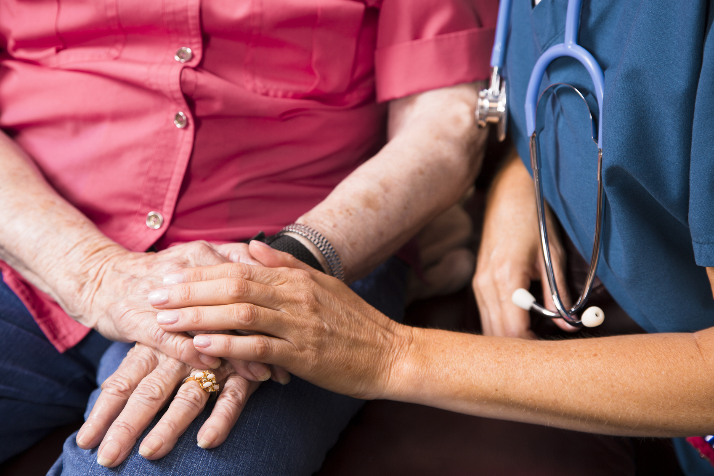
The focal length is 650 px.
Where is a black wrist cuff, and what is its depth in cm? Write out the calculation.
Location: (290, 248)
Endpoints: (258, 233), (324, 270)
Span in the image = √((324 − 258)² + (270 − 233)²) = 76 px
Real span ≈ 4.9 cm
Depth = focal length × real span ÷ span in the image = 650 × 4.9 ÷ 76 = 41.9 cm
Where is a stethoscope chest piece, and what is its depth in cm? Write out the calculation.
Location: (493, 105)
Endpoints: (495, 66), (498, 139)
Span in the image = √((498 − 495)² + (139 − 66)²) = 73 px
Real span ≈ 5.5 cm
Depth = focal length × real span ÷ span in the image = 650 × 5.5 ÷ 73 = 49.0 cm
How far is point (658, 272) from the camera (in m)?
0.389
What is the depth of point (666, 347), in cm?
35.2
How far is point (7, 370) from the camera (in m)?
0.440
